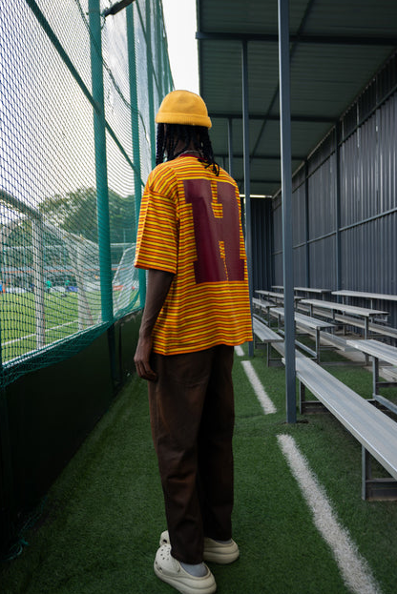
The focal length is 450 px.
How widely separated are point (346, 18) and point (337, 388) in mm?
6198

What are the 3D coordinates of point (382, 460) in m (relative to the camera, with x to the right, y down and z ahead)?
(0.81, 0.72, 1.96)

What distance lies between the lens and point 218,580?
5.78 ft

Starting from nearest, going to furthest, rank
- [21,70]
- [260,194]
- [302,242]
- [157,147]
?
[157,147] < [21,70] < [302,242] < [260,194]

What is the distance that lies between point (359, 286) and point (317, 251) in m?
3.74

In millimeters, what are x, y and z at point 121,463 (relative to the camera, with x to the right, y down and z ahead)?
(-511, 1112, 2957)

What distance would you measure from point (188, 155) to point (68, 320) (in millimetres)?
1863

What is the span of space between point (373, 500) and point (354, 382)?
2833 mm

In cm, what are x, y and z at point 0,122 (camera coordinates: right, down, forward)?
(-91, -80, 208)

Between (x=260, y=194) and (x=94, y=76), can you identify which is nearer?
(x=94, y=76)

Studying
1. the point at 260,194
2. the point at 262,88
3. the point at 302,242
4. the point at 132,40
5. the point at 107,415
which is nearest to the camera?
the point at 107,415

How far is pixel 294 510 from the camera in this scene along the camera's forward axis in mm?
2278

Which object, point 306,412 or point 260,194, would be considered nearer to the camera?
point 306,412

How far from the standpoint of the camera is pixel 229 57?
26.8 ft

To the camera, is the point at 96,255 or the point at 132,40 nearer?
the point at 96,255

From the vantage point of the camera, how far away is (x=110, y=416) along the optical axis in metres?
4.00

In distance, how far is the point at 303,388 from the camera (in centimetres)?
388

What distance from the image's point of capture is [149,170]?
27.7 ft

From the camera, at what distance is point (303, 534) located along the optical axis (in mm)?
2057

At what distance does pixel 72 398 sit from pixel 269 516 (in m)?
1.53

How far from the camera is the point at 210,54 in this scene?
8071 mm

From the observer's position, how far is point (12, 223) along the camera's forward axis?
223 centimetres

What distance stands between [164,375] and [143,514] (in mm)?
1072
